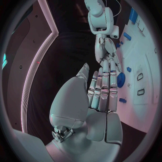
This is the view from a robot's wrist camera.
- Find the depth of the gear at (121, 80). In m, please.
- Approximately 0.16 meters.
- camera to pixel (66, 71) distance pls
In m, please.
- Approximately 0.68 meters.
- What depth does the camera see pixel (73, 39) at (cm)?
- Approximately 79 centimeters.
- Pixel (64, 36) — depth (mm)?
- Approximately 855 millimeters.
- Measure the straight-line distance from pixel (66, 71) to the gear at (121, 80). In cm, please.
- Approximately 67 centimeters.
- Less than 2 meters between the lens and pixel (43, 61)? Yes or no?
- Yes.
